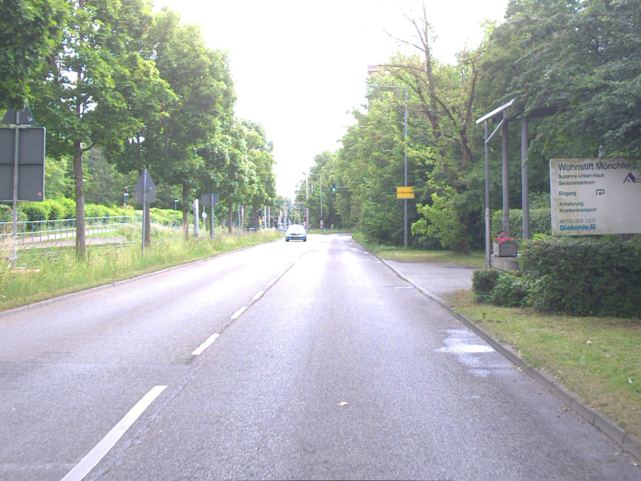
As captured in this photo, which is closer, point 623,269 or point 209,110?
point 623,269

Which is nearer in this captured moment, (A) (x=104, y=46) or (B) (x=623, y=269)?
(B) (x=623, y=269)

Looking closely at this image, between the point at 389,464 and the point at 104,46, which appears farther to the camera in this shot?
the point at 104,46

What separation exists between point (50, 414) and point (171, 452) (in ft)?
6.68

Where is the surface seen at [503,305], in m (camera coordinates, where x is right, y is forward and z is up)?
(3.15, 23.58, -1.11)

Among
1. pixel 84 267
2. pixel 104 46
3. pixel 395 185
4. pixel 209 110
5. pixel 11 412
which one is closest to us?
pixel 11 412

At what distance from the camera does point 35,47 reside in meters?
26.2

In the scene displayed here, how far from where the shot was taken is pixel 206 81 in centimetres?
4837

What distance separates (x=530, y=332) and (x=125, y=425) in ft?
27.3

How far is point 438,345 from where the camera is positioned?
17202 millimetres

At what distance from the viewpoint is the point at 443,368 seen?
14.7m

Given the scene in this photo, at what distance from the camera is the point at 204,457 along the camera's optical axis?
9.31m

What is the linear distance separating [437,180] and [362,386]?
54388mm

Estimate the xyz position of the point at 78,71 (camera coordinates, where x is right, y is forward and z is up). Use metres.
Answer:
(-6.95, 39.46, 4.81)

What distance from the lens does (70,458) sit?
9.08 metres

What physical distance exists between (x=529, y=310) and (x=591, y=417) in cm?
1136

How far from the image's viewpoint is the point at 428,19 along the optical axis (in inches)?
2156

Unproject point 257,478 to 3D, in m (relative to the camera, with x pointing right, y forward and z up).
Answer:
(-0.39, 8.50, -1.46)

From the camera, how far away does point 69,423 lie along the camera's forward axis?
34.7ft

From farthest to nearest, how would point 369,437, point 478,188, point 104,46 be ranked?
1. point 478,188
2. point 104,46
3. point 369,437

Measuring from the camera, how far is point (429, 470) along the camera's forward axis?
8.75m

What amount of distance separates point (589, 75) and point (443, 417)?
11321mm

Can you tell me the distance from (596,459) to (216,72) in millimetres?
40450
